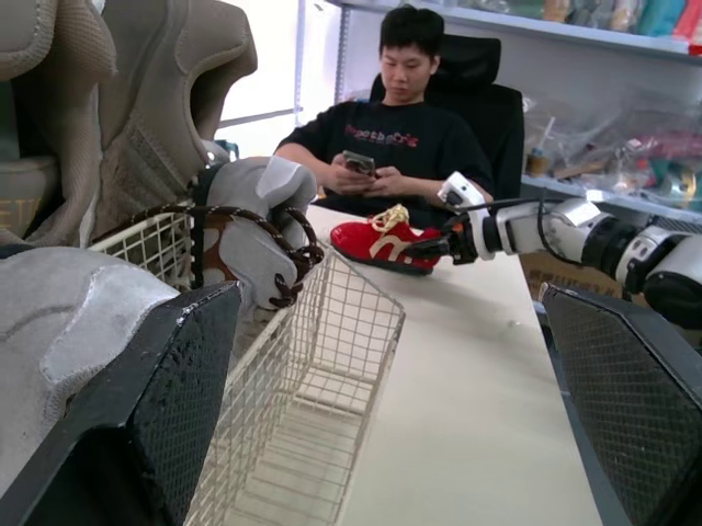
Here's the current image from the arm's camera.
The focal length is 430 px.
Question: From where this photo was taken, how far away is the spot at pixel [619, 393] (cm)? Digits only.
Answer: 7.3

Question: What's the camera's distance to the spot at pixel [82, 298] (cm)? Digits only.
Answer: 12.0

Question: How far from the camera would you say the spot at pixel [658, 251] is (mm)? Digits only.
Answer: 413

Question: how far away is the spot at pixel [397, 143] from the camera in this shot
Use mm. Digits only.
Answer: 1249

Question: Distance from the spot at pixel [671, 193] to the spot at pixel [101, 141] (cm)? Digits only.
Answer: 169.8

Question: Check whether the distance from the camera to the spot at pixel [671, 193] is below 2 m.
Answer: Yes.

